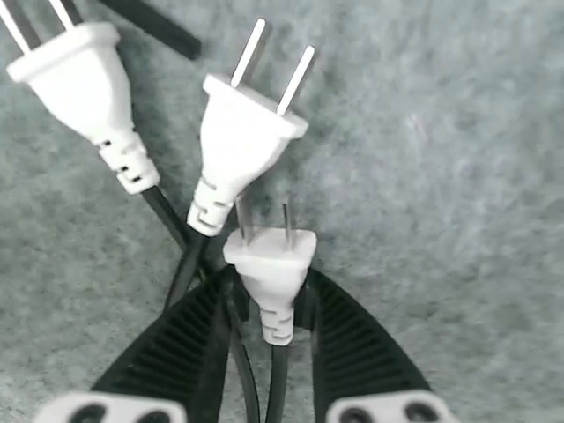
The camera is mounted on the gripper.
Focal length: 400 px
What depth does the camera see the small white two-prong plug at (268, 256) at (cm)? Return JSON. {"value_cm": 11.8}
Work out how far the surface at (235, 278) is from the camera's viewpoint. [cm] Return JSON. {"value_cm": 12.1}
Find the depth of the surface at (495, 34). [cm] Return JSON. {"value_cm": 10.4}
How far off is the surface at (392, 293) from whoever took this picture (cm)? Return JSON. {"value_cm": 14.3}
